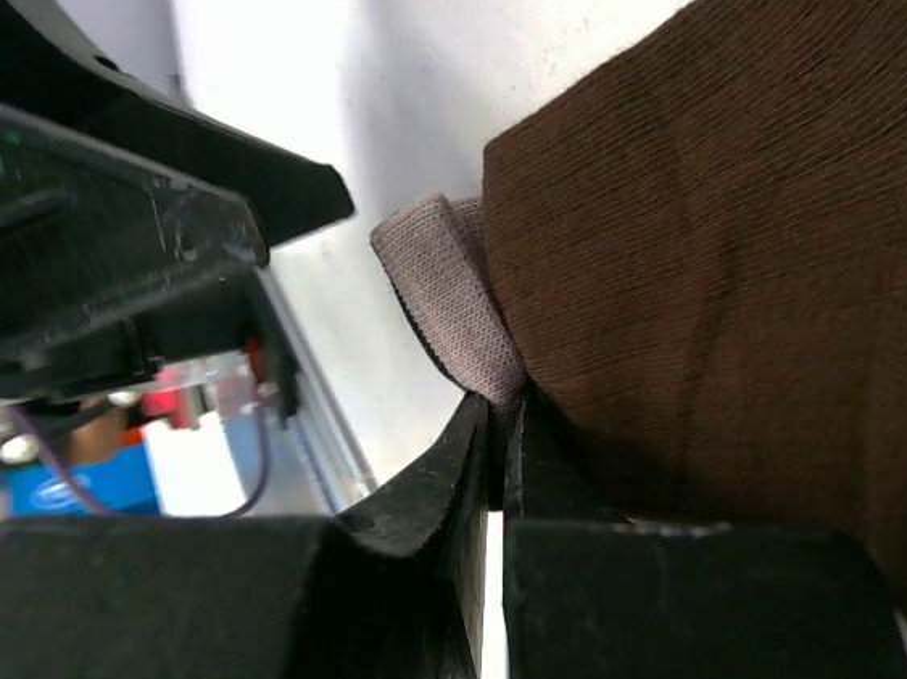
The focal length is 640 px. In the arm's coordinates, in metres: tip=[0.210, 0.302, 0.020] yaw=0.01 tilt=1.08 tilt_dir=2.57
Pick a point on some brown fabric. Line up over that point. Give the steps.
Brown fabric: at (761, 232)
Spot straight below the gripper: (532, 397)
Offset right in the image ≈ 0.060 m
Offset up in the image ≈ 0.051 m
Image right, in the arm's axes = (cos(yaw), sin(yaw)) = (cos(0.01), sin(0.01)) = (1.000, 0.010)
Image up, in the arm's axes = (-sin(yaw), cos(yaw)) = (-0.010, 1.000)
Move = offset right * image right + offset up * image up = 0.060 * (1.000, 0.010) + 0.051 * (-0.010, 1.000) = (0.059, 0.052) m
Target = tip + move = (0.210, 0.302) + (0.059, 0.052) = (0.269, 0.354) m
Distance to move = sqrt(0.059^2 + 0.052^2) = 0.079 m
Lined up already (within 0.02 m)? 0.079 >= 0.02, so no
